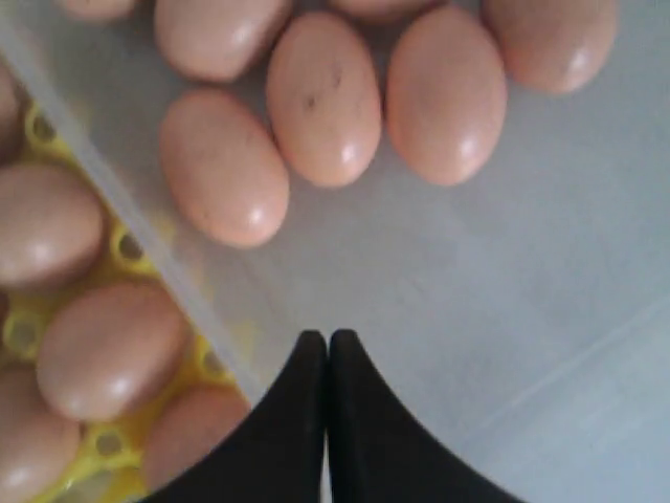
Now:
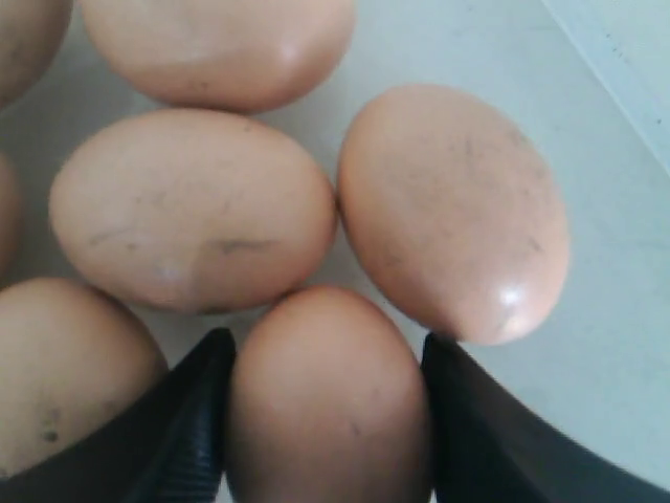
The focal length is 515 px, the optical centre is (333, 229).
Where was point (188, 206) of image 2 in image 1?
out of view
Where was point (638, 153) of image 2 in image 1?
out of view
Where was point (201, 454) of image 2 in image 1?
on the gripper
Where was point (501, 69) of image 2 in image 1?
out of view
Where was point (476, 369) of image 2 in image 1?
on the gripper
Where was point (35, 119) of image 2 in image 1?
out of view
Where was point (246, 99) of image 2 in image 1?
out of view
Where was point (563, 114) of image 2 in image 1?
out of view
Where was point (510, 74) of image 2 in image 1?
out of view
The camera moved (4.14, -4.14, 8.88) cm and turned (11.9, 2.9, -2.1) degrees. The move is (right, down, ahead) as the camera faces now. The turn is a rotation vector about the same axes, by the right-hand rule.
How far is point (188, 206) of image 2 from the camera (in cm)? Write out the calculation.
Match in image 1: out of view, so can't triangulate
Estimated depth ≈ 9.0 cm
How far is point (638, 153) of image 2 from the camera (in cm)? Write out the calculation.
Match in image 1: out of view, so can't triangulate
Estimated depth ≈ 14.3 cm
